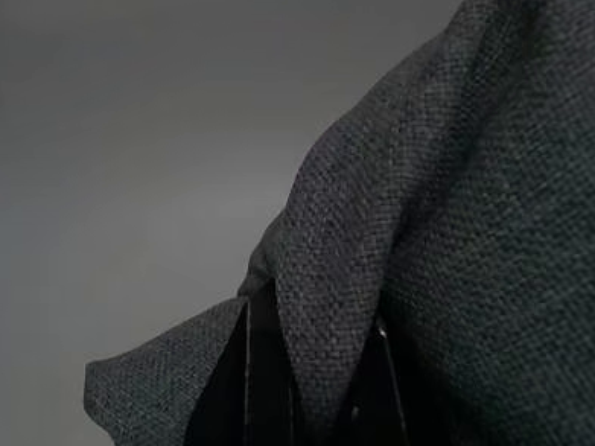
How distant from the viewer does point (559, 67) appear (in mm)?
77

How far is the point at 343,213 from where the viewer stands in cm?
8.5

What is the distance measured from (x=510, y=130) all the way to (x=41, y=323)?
43.4 cm

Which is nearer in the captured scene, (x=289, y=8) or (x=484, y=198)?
(x=484, y=198)

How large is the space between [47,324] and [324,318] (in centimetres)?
41.5

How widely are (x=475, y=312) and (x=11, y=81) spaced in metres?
0.427

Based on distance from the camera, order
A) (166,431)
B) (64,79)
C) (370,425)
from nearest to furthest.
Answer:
(370,425), (166,431), (64,79)

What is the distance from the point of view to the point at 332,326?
0.082 meters

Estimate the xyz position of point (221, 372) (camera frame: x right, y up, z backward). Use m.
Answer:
(-0.010, -0.020, -0.083)

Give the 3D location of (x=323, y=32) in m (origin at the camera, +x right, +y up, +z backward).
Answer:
(0.021, 0.147, -0.480)

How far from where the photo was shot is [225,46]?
0.471 meters

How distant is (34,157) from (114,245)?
9.0 centimetres

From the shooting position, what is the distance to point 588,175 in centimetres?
7.4

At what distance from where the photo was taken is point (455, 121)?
0.082m

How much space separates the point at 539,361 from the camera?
0.075 meters

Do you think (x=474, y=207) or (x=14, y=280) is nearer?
(x=474, y=207)

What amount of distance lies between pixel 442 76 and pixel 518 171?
16mm

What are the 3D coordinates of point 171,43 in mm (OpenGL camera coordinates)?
(-94, 134, -458)

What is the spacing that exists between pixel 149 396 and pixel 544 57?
0.077 meters

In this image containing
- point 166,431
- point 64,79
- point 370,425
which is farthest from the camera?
point 64,79

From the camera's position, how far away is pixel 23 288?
0.449 meters

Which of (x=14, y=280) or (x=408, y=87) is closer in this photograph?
(x=408, y=87)

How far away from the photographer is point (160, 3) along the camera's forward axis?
442 mm
